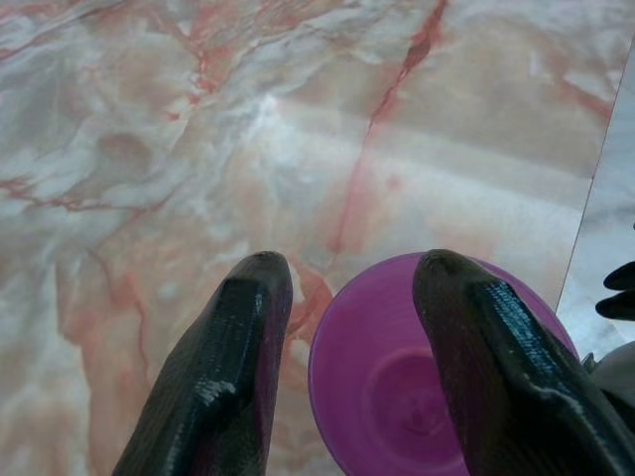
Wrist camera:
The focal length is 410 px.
**What's the camera's distance to point column 194, row 337? Reply in plain English.**
About 6.5 cm.

**What depth does the camera see the cup at column 397, row 397 at? Reply in plain English.**
It's roughly 19.0 cm from the lens.

**So how far away from us is point column 383, row 417 in this picture? Reply in plain English.**
Close to 18.7 cm.

**am i right that point column 463, row 278 is further from camera than point column 431, row 161
Reply YES or NO.**
NO.

**Estimate the camera's range to point column 443, row 297. Reply in plain English.**
It's about 8.6 cm away.

**What distance is point column 32, row 393 from the camera at? Reply in plain English.**
It's 22.6 cm away.

**If you stretched a string from point column 463, row 278 straight to the cup at column 397, row 397, how long would it be? Reply in plain English.**
Approximately 12.9 cm.

